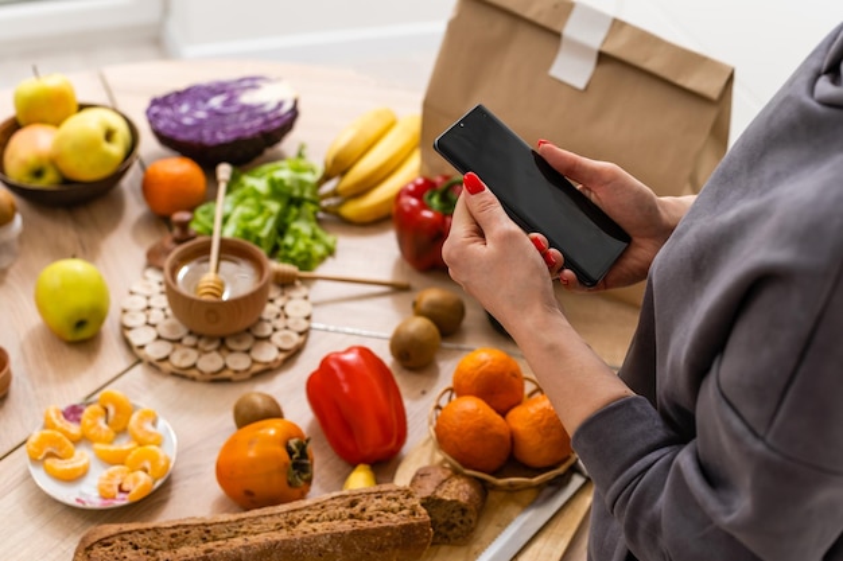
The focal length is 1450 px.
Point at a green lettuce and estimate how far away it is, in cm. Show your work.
Position in the image: (274, 211)
Opposite edges: (201, 205), (335, 237)
Size in the image = sqrt((335 - 201)**2 + (237 - 205)**2) = 138 px
Physical size ~ 15.5 cm
Depth = focal length * physical size / size in the image = 1450 * 15.5 / 138 = 162.9 cm
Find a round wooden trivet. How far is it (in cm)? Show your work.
Position in the image: (213, 350)
Opposite edges: (121, 328), (306, 337)
Size in the image = sqrt((306 - 121)**2 + (337 - 328)**2) = 185 px
Physical size ~ 18.7 cm
Depth = focal length * physical size / size in the image = 1450 * 18.7 / 185 = 146.6 cm
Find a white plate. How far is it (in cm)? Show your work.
Position in the image: (89, 482)
Opposite edges: (45, 491), (175, 441)
Size in the image = sqrt((175 - 45)**2 + (491 - 441)**2) = 139 px
Physical size ~ 12.5 cm
Depth = focal length * physical size / size in the image = 1450 * 12.5 / 139 = 130.4 cm
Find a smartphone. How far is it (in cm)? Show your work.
Position in the image: (533, 193)
Opposite edges: (454, 123), (613, 263)
Size in the image = sqrt((613 - 454)**2 + (263 - 123)**2) = 212 px
Physical size ~ 17.6 cm
Depth = focal length * physical size / size in the image = 1450 * 17.6 / 212 = 120.4 cm
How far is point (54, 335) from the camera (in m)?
1.47
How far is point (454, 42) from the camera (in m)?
1.58
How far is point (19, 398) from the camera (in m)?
1.39
